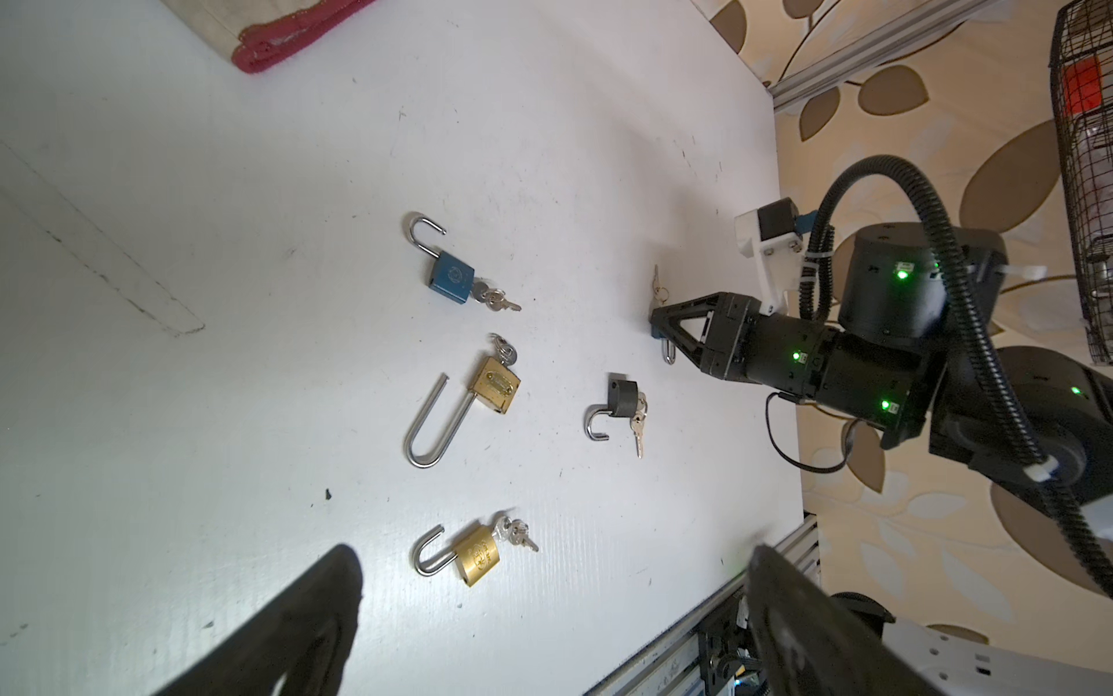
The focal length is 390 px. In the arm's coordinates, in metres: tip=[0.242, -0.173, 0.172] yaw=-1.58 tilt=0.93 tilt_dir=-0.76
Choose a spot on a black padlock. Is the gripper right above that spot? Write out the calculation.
Black padlock: pixel (624, 390)
Spot straight below the gripper: (352, 487)
Offset right in the picture ~ 0.215 m
Offset up in the picture ~ 0.057 m
Picture right, in the arm's axes = (cos(yaw), sin(yaw)) = (cos(-1.58), sin(-1.58)) = (-0.009, -1.000)
Picture up, in the arm's axes = (-sin(yaw), cos(yaw)) = (1.000, -0.009)
Move = offset right * picture right + offset up * picture up = 0.215 * (-0.009, -1.000) + 0.057 * (1.000, -0.009) = (0.055, -0.216) m
Goal = tip + move = (0.242, -0.173) + (0.055, -0.216) = (0.297, -0.389) m
Distance to move = sqrt(0.055**2 + (-0.216)**2) = 0.223 m
Lined up (within 0.02 m)? 0.223 >= 0.02, so no
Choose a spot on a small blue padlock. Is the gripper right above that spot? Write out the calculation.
Small blue padlock: pixel (454, 276)
Spot straight below the gripper: (352, 487)
Offset right in the picture ~ 0.047 m
Offset up in the picture ~ 0.117 m
Picture right, in the arm's axes = (cos(yaw), sin(yaw)) = (cos(-1.58), sin(-1.58)) = (-0.009, -1.000)
Picture up, in the arm's axes = (-sin(yaw), cos(yaw)) = (1.000, -0.009)
Move = offset right * picture right + offset up * picture up = 0.047 * (-0.009, -1.000) + 0.117 * (1.000, -0.009) = (0.117, -0.048) m
Goal = tip + move = (0.242, -0.173) + (0.117, -0.048) = (0.359, -0.221) m
Distance to move = sqrt(0.117**2 + (-0.048)**2) = 0.126 m
Lined up (within 0.02 m)? 0.126 >= 0.02, so no
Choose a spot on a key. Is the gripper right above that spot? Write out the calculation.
Key: pixel (519, 530)
Spot straight below the gripper: (352, 487)
Offset right in the picture ~ 0.110 m
Offset up in the picture ~ -0.039 m
Picture right, in the arm's axes = (cos(yaw), sin(yaw)) = (cos(-1.58), sin(-1.58)) = (-0.009, -1.000)
Picture up, in the arm's axes = (-sin(yaw), cos(yaw)) = (1.000, -0.009)
Move = offset right * picture right + offset up * picture up = 0.110 * (-0.009, -1.000) + (-0.039) * (1.000, -0.009) = (-0.040, -0.110) m
Goal = tip + move = (0.242, -0.173) + (-0.040, -0.110) = (0.202, -0.283) m
Distance to move = sqrt((-0.040)**2 + (-0.110)**2) = 0.117 m
Lined up (within 0.02 m)? 0.117 >= 0.02, so no
